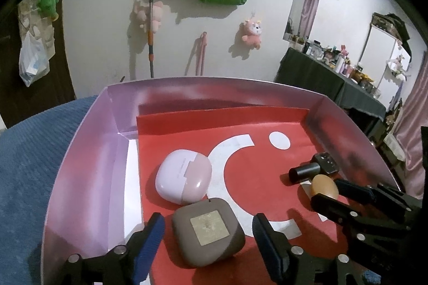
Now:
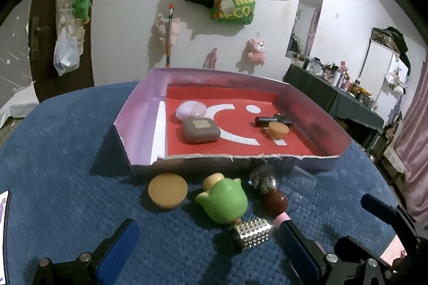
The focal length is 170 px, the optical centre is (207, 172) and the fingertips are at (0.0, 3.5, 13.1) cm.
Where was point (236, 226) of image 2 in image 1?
out of view
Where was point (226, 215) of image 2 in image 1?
out of view
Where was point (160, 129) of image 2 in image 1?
[134, 214]
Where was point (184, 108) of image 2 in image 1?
[172, 178]
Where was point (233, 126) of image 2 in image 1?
[258, 192]
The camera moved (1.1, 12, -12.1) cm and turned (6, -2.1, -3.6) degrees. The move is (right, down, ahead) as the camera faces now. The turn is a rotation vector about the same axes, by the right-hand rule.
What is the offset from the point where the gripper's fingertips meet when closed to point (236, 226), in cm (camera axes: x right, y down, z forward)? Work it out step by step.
In image 1: out of view, so can't triangulate
Estimated depth: about 13.7 cm
Right of the camera: about 2.5 cm
Down from the camera: about 4.5 cm
Offset = (right, down, depth) - fingertips = (2.5, 4.5, 13.7) - (0.0, 3.5, 13.1) = (2.5, 1.0, 0.6) cm
Would the fingertips close on that exact spot? maybe
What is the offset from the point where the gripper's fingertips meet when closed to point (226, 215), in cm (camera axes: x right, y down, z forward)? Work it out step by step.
In image 1: out of view, so can't triangulate
Estimated depth: about 14.2 cm
Right of the camera = (x - centre x) * depth / focal length = (226 - 207) * 14.2 / 170 = 1.6 cm
Down from the camera = (y - centre y) * depth / focal length = (215 - 172) * 14.2 / 170 = 3.6 cm
Offset = (right, down, depth) - fingertips = (1.6, 3.6, 14.2) - (0.0, 3.5, 13.1) = (1.6, 0.1, 1.1) cm
Would the fingertips close on that exact spot? maybe
